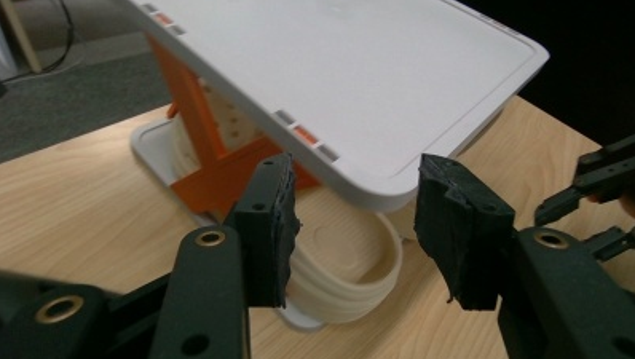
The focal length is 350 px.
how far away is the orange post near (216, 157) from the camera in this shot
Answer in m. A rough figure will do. approx. 0.21 metres
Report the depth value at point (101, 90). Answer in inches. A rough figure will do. approx. 51 inches
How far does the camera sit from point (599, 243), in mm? approx. 241 millimetres
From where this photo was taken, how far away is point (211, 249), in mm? approx. 67 millimetres
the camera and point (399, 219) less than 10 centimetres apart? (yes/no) no
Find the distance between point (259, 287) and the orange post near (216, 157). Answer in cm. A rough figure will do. approx. 14 centimetres
